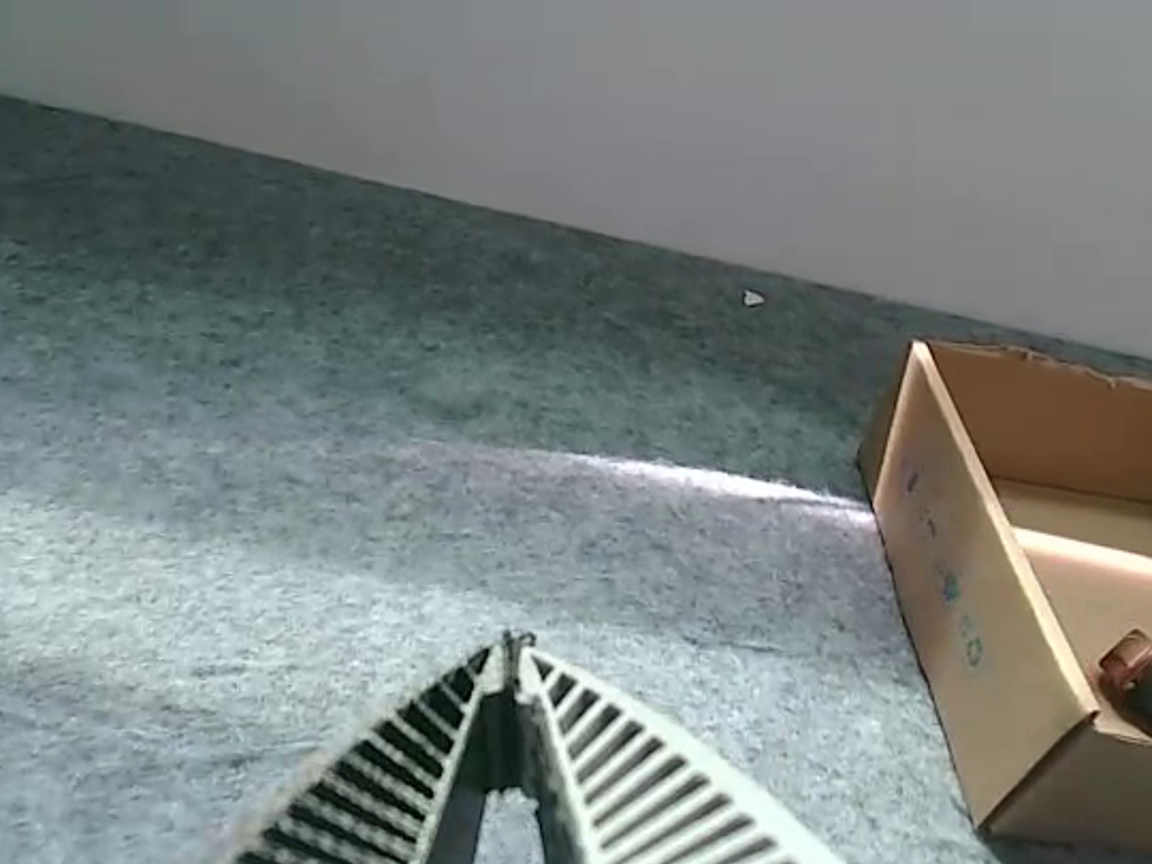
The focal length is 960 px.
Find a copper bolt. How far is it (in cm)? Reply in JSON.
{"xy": [1136, 651], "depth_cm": 27.4}
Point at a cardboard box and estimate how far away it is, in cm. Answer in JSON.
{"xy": [1065, 506], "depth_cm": 35.0}
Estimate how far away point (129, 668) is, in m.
0.23
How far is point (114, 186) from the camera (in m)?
0.40
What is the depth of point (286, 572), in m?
0.26
